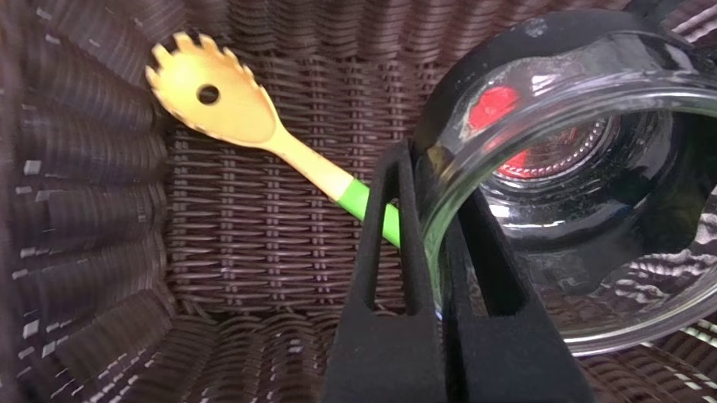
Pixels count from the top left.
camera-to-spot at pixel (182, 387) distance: 0.180 meters
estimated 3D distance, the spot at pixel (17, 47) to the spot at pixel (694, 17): 0.254 meters
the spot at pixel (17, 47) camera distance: 0.138 meters
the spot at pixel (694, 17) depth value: 0.210 meters
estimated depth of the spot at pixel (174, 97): 0.225 meters
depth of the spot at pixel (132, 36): 0.200 meters
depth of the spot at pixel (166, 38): 0.221 meters
